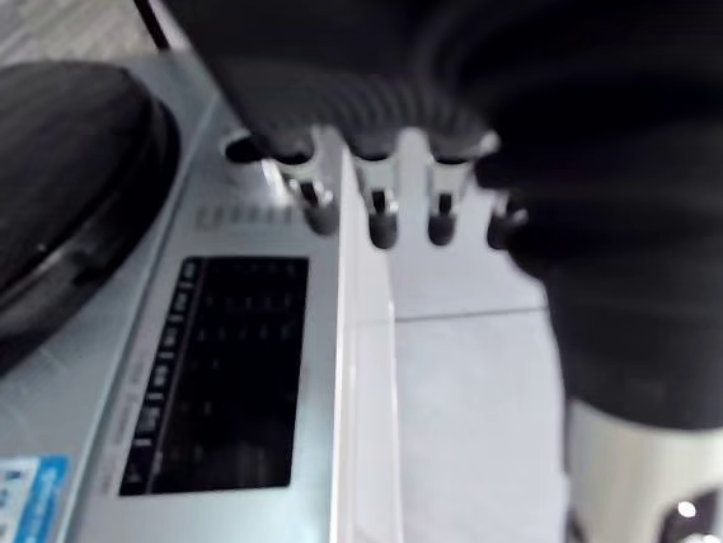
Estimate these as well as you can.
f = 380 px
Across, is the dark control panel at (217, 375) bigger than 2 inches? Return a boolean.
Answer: True
